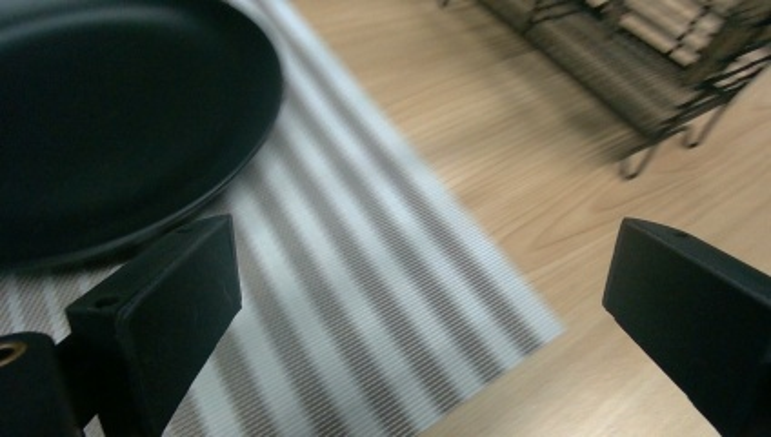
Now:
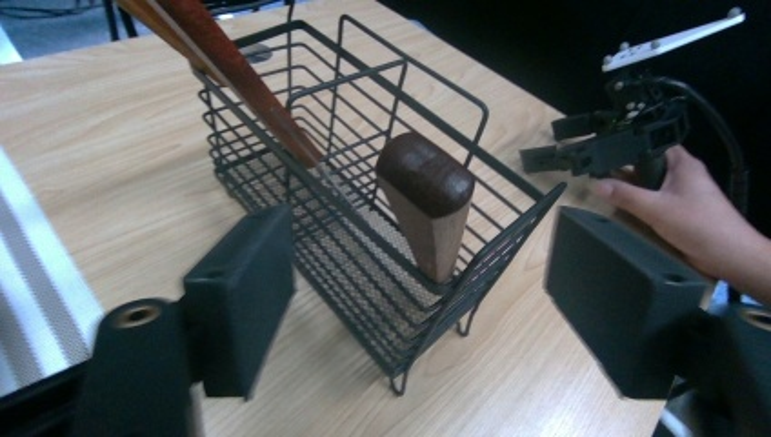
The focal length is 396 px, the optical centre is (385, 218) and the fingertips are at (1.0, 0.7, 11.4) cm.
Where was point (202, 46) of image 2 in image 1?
out of view
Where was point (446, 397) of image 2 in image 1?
[677, 192]
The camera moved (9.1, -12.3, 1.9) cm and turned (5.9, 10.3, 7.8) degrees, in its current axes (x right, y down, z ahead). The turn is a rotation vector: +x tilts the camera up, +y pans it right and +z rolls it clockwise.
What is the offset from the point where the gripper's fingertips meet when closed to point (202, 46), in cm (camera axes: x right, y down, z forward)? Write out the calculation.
Match in image 1: out of view, so can't triangulate
Estimated depth ≈ 12.1 cm
Right of the camera = (x - centre x) × depth / focal length = (202 - 385) × 12.1 / 396 = -5.6 cm
Down from the camera = (y - centre y) × depth / focal length = (46 - 218) × 12.1 / 396 = -5.3 cm
Offset = (right, down, depth) - fingertips = (-5.6, -5.3, 12.1) - (1.0, 0.7, 11.4) = (-6.6, -6.0, 0.7) cm
Between the fingers? no
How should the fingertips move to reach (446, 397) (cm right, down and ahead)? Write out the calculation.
Match in image 1: (677, 192)
Lens distortion: small
Corrected for the turn = (677, 192) rotated by (-5.9, -10.3, -7.8) degrees = (575, 203)
Disparity in y = 203 - 397 = -194 px
Pixels from centre = 203 - 218 = -15 px
Depth = (focal length × move down - pixels from centre × move ahead) / disparity = (396 × (-12.3) - (-15) × 1.9) / (-194) = (-4870.8 - (-28.5)) / (-194) = -4842.3 / (-194) = 25.0 cm
Right of the camera = (x - centre x) × depth / focal length = (446 - 385) × 25.0 / 396 = 3.9 cm
Down from the camera = (y - centre y) × depth / focal length = (397 - 218) × 25.0 / 396 = 11.3 cm
Offset = (right, down, depth) - fingertips = (3.9, 11.3, 25.0) - (1.0, 0.7, 11.4) = (2.9, 10.6, 13.6) cm
Between the fingers? no
